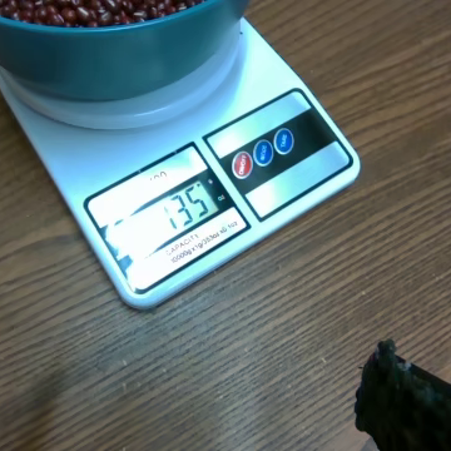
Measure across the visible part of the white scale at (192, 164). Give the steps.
True size ≈ 14.9 cm
Opposite edges: (61, 192), (282, 60)
Size in pixels = √((282 - 61)² + (192 - 60)²) = 257 px
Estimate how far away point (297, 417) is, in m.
0.191
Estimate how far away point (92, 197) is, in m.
0.206
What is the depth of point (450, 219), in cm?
23.1
